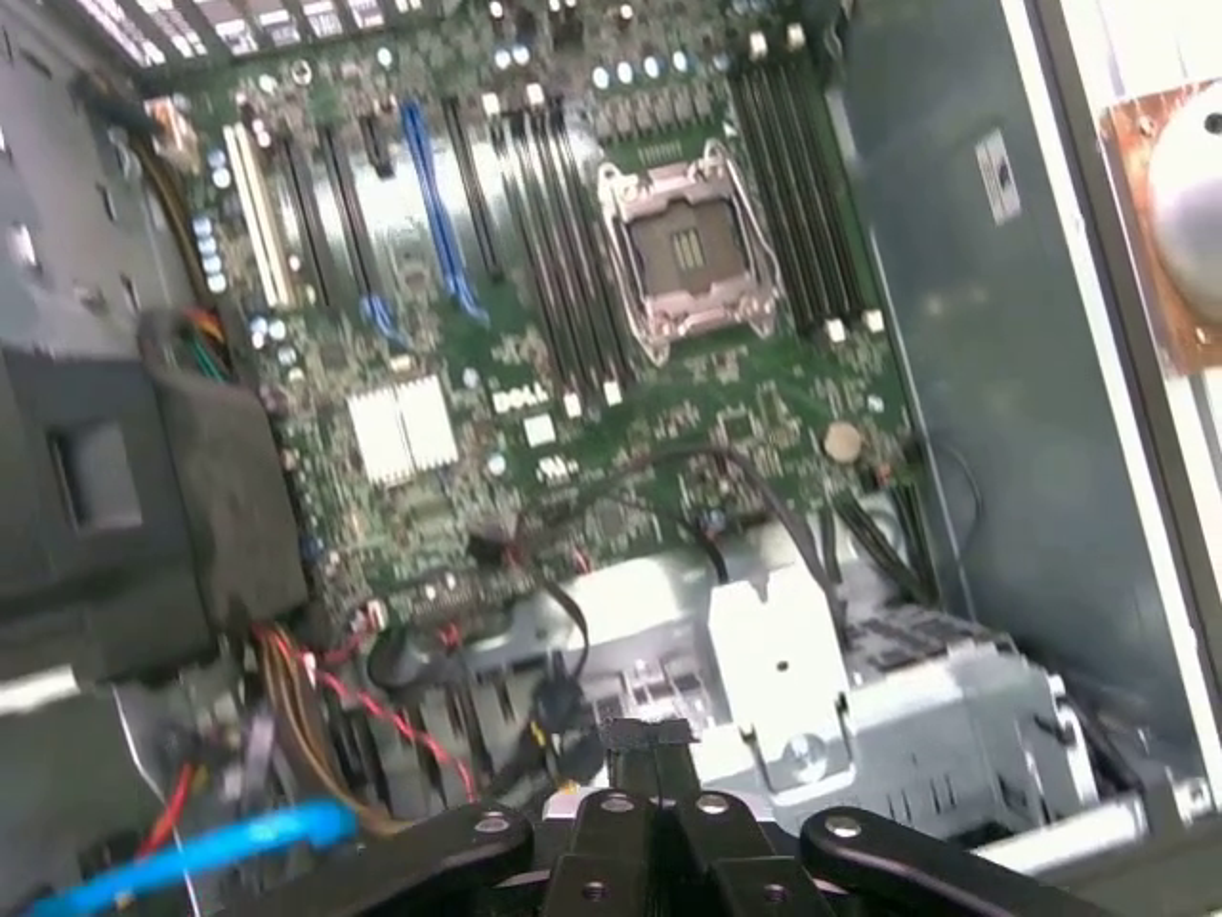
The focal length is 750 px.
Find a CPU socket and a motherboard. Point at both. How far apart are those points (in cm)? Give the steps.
CPU socket: pixel (694, 258), depth: about 37.8 cm
Motherboard: pixel (527, 247), depth: about 37.3 cm
Offset across the image: about 8.3 cm
Depth offset = 37.8 - 37.3 = 0.5 cm
Straight-line distance = sqrt(offset across the image^2 + depth offset^2) = sqrt(8.3^2 + 0.5^2) = 8.3 cm
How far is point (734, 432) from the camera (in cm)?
38.1
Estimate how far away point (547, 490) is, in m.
0.372
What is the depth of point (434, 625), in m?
0.363
